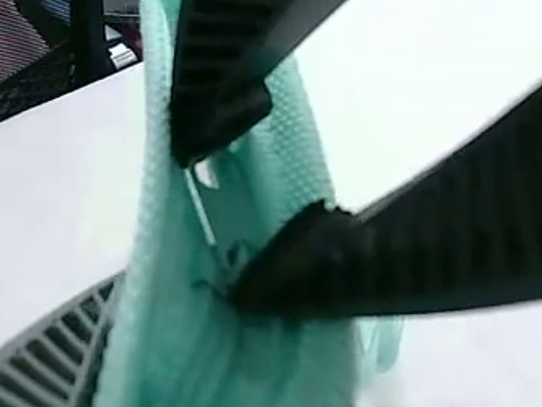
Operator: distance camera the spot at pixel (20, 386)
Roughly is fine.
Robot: 0.09 meters
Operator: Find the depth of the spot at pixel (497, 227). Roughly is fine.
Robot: 0.09 meters
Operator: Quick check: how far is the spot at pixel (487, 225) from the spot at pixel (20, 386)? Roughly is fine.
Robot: 0.06 meters
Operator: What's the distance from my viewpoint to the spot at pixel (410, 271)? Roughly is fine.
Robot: 0.10 meters
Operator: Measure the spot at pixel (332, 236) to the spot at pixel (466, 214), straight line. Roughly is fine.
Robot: 0.02 meters
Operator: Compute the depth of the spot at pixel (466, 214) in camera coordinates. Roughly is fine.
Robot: 0.10 meters
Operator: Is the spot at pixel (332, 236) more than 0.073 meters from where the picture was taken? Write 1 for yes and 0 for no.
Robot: 1
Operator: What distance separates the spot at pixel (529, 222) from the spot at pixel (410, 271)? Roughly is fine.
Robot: 0.02 meters
